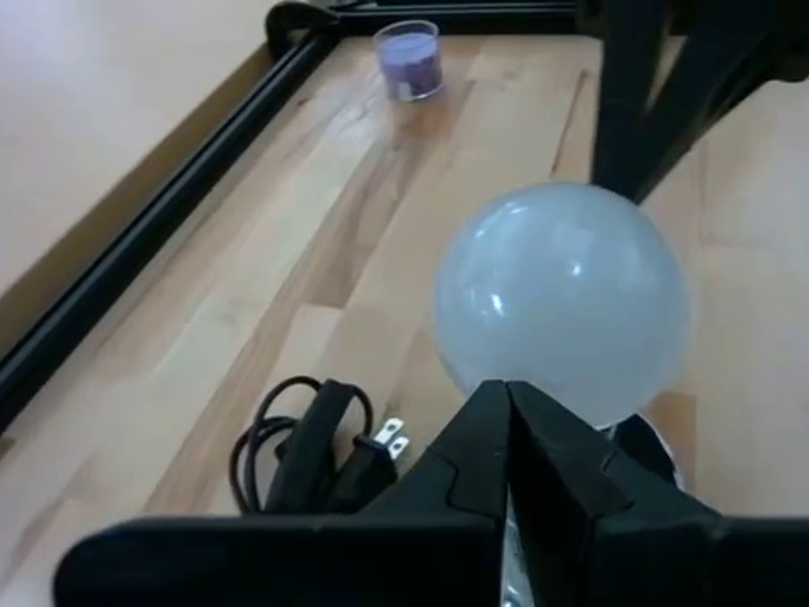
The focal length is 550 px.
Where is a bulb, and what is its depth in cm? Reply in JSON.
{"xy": [560, 287], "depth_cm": 12.0}
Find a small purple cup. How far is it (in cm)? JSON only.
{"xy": [407, 41], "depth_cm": 43.2}
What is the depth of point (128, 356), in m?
0.303
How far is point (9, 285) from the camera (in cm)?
34.3
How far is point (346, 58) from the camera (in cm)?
50.7
